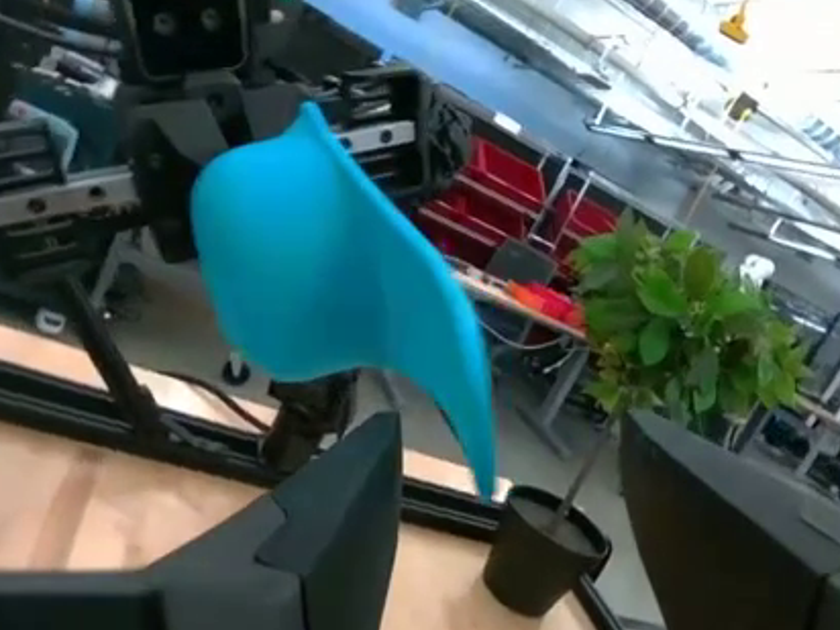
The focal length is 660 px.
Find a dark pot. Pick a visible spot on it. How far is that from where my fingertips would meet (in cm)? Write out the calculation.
Where the fingertips would meet: pixel (508, 438), depth: about 10.9 cm
Dark pot: pixel (539, 555), depth: about 64.3 cm
Ahead = object depth - fingertip depth = 64.3 - 10.9 = 53.4 cm
Right of the fingertips: about 8.1 cm
Down from the fingertips: about 20.5 cm
Straight-line distance = sqrt(ahead^2 + right^2 + down^2) = sqrt(53.4^2 + 8.1^2 + 20.5^2) = 57.8 cm
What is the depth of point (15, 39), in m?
0.47
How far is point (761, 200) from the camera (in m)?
5.02
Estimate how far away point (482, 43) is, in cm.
468.4
